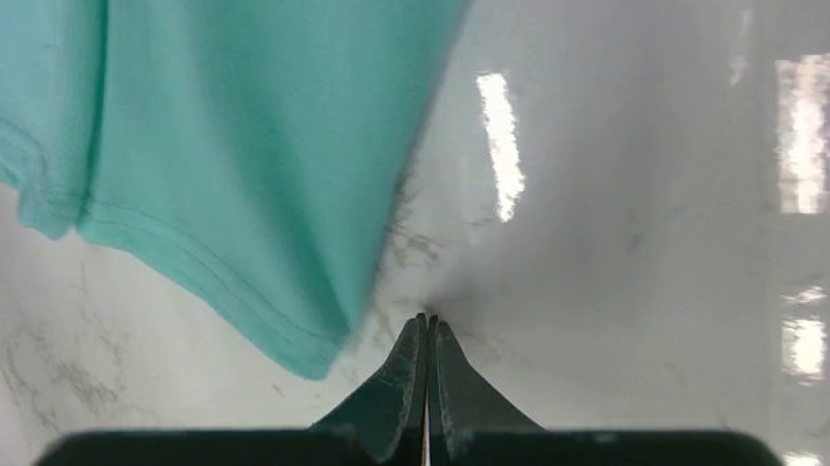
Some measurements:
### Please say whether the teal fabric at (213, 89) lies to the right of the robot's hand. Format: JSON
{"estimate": false}

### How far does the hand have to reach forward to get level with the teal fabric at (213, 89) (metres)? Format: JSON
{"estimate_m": 0.05}

